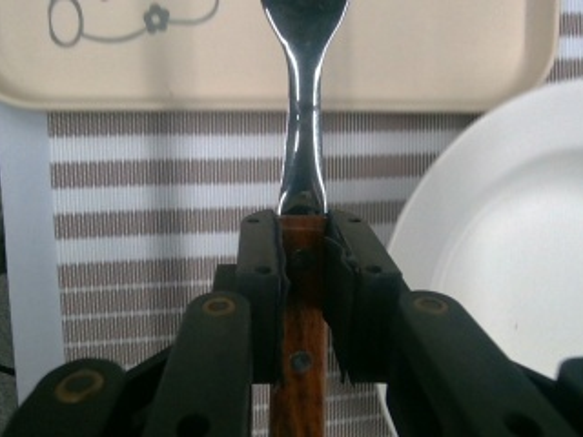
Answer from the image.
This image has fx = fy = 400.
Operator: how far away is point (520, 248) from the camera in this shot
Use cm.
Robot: Roughly 21.0cm.
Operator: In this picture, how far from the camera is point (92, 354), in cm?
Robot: Roughly 17.7cm.
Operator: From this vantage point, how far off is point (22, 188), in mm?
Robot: Roughly 165mm.
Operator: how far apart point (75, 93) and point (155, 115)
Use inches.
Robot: Roughly 1.4in.
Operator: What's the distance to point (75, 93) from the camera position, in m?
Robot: Roughly 0.164m.
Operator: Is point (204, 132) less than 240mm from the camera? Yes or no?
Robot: Yes.
